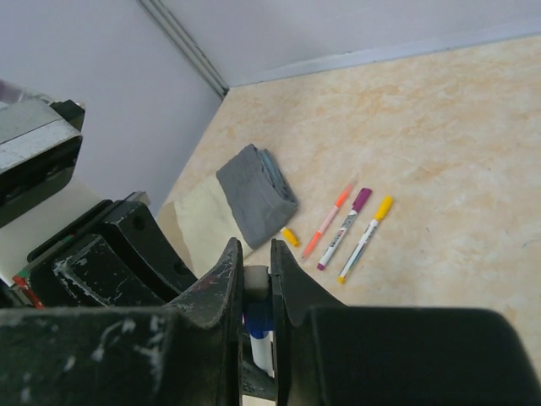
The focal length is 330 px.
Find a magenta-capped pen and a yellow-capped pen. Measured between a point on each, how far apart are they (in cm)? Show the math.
Magenta-capped pen: at (365, 192), depth ≈ 48.9 cm
Yellow-capped pen: at (385, 205), depth ≈ 46.1 cm
Offset in the image plane ≈ 2.8 cm
Depth offset = 48.9 − 46.1 = 2.8 cm
Distance = √(offset in the image plane² + depth offset²) = √(2.8² + 2.8²) = 4.0 cm
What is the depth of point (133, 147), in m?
0.785
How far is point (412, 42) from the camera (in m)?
0.606
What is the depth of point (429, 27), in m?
0.573
